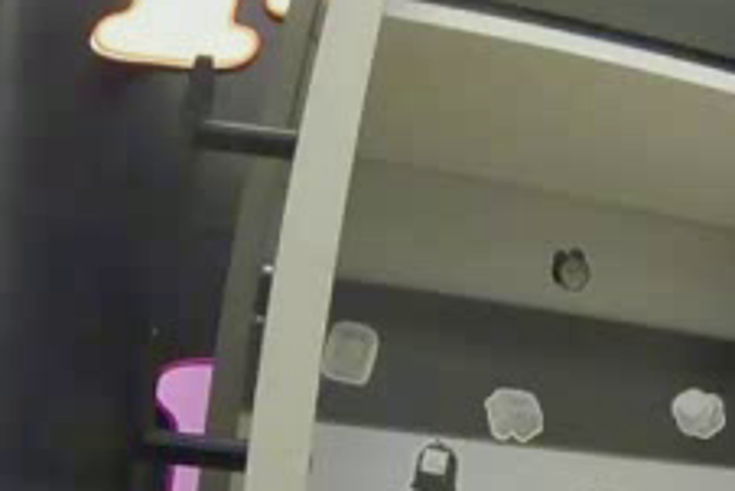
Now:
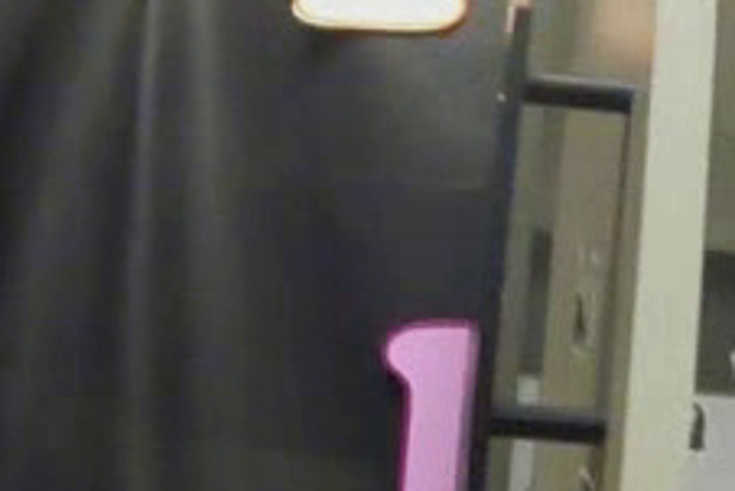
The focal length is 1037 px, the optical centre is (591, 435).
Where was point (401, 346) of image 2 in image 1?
[169, 381]
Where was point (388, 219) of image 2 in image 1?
[169, 254]
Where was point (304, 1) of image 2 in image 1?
[103, 33]
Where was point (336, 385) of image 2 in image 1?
[111, 418]
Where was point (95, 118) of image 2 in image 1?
out of view
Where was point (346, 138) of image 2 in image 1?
[132, 171]
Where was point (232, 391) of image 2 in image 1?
[4, 420]
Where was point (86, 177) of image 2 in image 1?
out of view
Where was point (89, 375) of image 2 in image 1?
out of view
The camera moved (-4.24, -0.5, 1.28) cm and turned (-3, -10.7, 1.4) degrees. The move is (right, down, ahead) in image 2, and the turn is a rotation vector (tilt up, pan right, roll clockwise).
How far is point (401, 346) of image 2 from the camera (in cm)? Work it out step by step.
In image 1: (169, 381)
Lens distortion: too large to triangulate
Estimated depth ~ 93.2 cm
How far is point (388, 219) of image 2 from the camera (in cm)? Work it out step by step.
In image 1: (169, 254)
Lens distortion: too large to triangulate
Estimated depth ~ 95.6 cm
